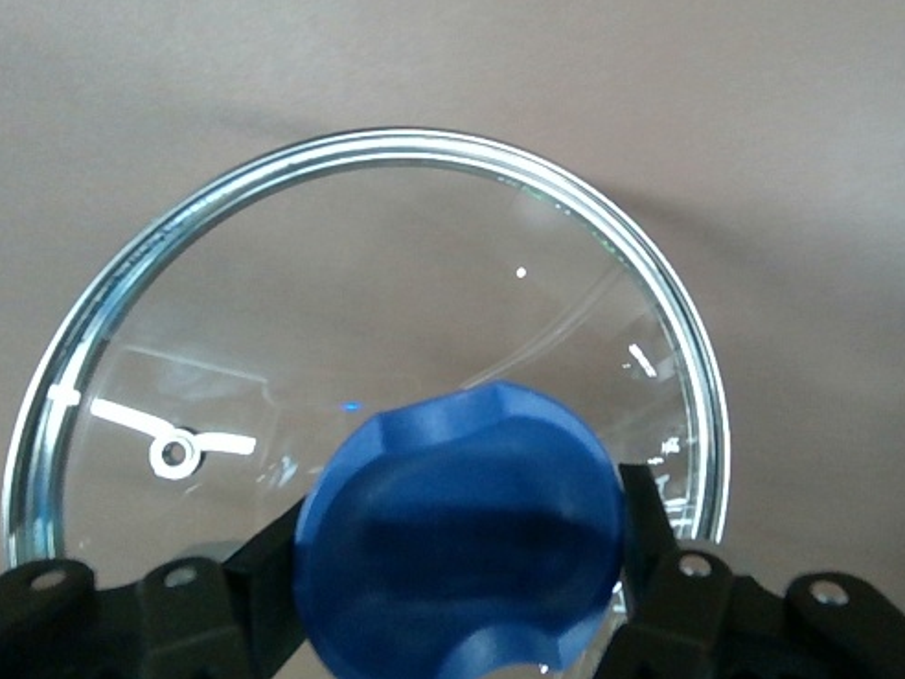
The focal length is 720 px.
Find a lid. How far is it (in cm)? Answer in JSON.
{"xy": [355, 275], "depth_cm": 30.1}
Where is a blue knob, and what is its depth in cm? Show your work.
Position in the image: (458, 541)
Edge pixels: (295, 565), (622, 508)
Span in pixels = sqrt((622 - 295)^2 + (565 - 508)^2) = 332 px
Actual span: about 5.8 cm
Distance from the camera = focal length * actual span / span in pixels = 720 * 5.8 / 332 = 12.6 cm
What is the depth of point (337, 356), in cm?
30.9
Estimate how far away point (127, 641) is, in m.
0.101
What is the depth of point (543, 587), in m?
0.129
